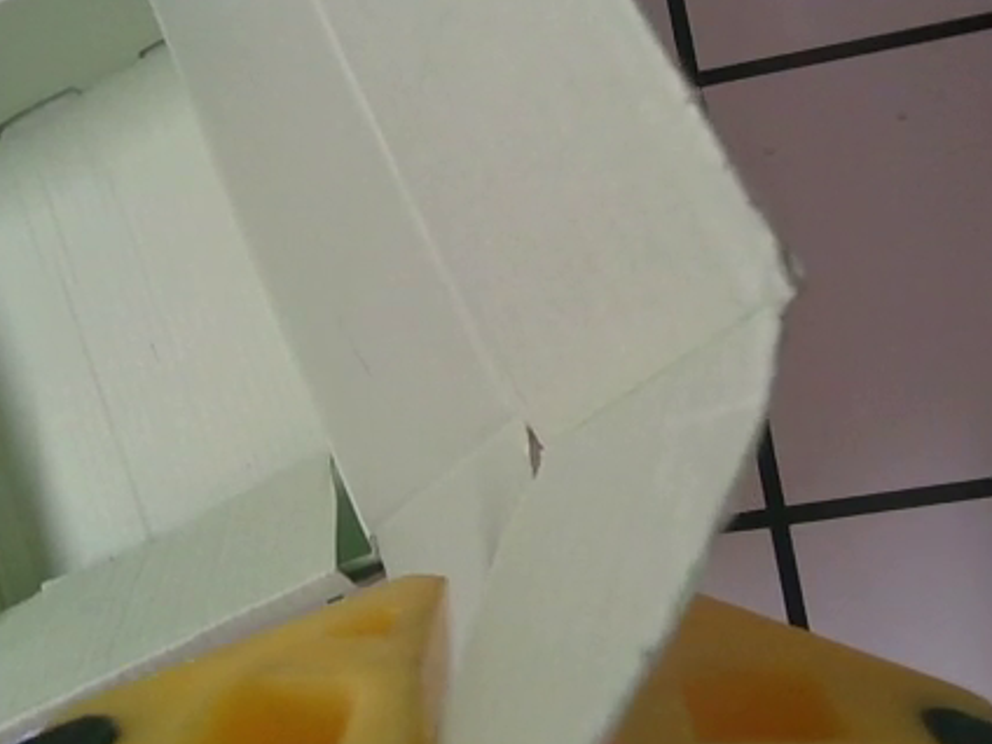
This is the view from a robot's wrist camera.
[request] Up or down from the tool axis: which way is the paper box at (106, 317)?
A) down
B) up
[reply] A
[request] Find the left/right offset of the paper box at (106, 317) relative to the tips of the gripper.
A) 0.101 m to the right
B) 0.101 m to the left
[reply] B
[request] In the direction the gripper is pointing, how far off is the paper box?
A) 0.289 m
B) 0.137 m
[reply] B
